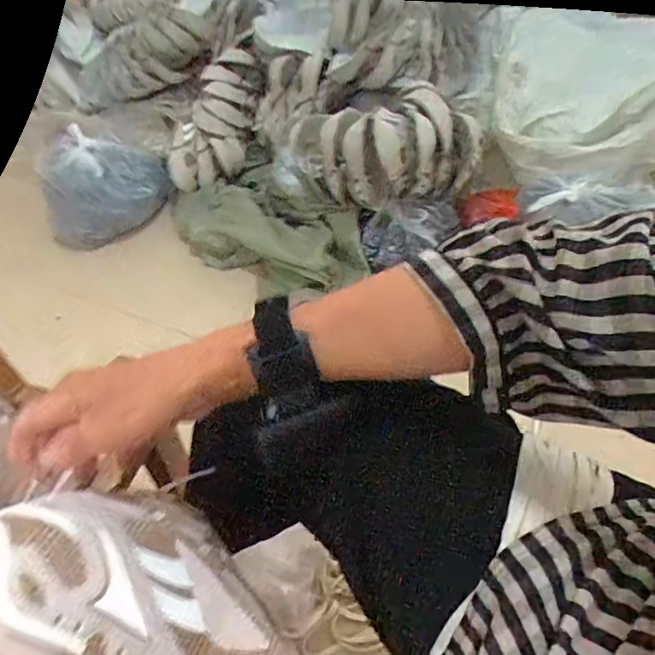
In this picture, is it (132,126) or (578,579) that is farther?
(132,126)

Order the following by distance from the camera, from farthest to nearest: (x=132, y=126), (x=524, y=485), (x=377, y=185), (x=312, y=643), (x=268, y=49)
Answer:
(x=132, y=126) > (x=268, y=49) > (x=377, y=185) > (x=312, y=643) > (x=524, y=485)

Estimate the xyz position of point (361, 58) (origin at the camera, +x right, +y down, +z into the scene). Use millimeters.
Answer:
(75, -595, 1096)

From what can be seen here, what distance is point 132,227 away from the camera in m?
1.214

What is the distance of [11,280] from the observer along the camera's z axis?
1.232 m

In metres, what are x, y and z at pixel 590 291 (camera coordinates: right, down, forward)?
(0.130, -0.018, 0.245)

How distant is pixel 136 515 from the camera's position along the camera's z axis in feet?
0.995

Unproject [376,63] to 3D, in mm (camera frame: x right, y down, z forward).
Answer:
(105, -564, 1058)

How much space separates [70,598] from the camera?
0.238m

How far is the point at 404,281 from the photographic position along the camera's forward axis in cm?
29.0

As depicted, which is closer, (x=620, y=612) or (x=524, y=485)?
(x=620, y=612)

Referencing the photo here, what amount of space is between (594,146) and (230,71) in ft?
2.794

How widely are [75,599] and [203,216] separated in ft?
3.457

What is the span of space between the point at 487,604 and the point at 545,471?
0.320ft

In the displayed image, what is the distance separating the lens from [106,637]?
239 millimetres

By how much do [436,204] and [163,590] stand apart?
2.939 ft

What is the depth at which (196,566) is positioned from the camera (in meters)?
0.301

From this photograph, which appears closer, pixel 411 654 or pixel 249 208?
pixel 411 654

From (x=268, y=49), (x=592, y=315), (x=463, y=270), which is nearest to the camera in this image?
(x=592, y=315)

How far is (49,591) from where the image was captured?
0.234 m

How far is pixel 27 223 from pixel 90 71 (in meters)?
0.678

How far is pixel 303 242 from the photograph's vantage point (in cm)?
107.3

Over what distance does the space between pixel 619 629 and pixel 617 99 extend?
3.765 feet
